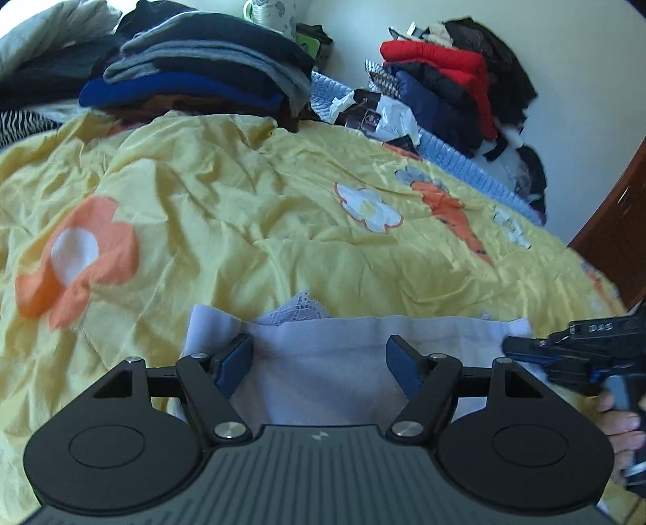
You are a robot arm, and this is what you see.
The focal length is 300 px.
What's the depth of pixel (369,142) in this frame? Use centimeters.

~42.6 cm

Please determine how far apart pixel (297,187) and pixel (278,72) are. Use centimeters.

~16.2 cm

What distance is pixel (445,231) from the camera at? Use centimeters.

~31.5 cm

